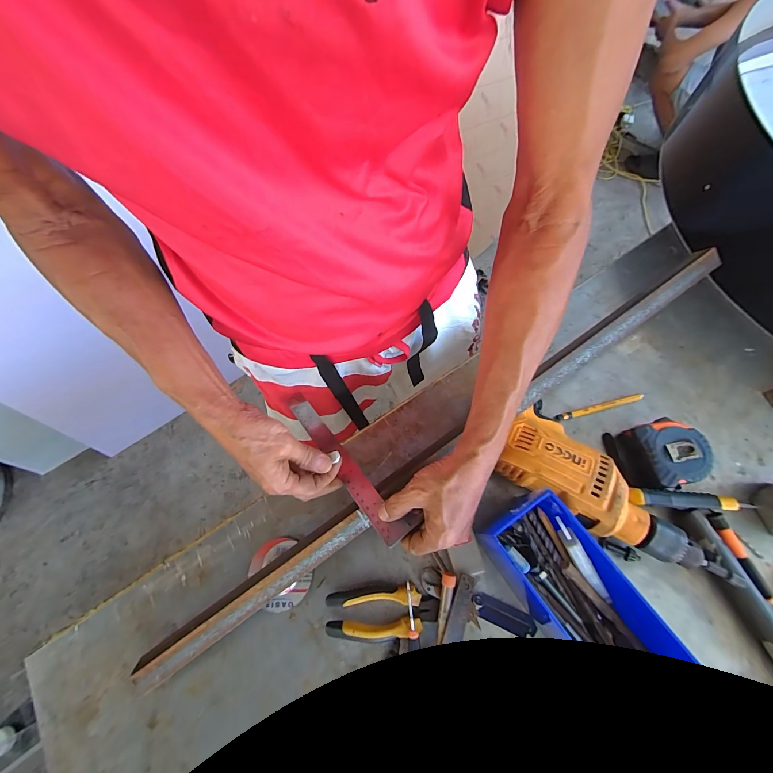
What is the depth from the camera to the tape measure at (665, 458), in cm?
41.7
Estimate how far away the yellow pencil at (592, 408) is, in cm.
46.3
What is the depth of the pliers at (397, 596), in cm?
37.3
